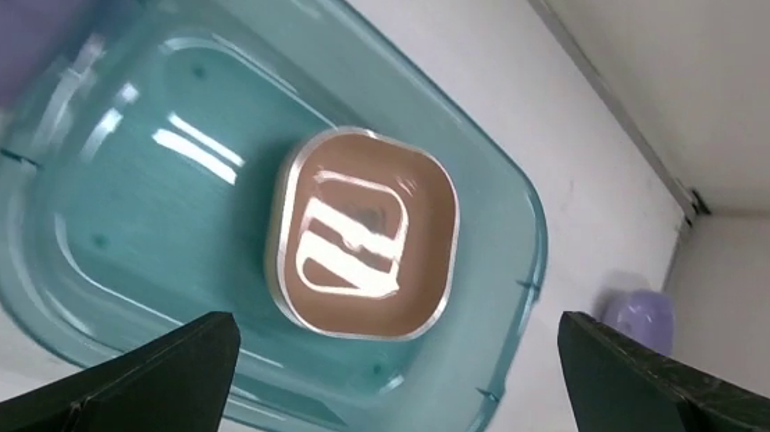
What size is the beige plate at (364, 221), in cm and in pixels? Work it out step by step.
Physical size ≈ 14.3 cm
Edge pixels: (349, 337), (376, 135)
Apparent size = √((376 - 349)² + (337 - 135)²) = 204 px
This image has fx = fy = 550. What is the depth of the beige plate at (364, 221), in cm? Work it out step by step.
Depth = focal length × physical size / apparent size = 550 × 14.3 / 204 = 38.6 cm
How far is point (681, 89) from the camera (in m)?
0.627
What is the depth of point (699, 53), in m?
0.568
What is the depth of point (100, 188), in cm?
32.4
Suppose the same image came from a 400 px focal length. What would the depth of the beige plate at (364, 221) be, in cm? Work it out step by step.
Depth = focal length × physical size / apparent size = 400 × 14.3 / 204 = 28.0 cm
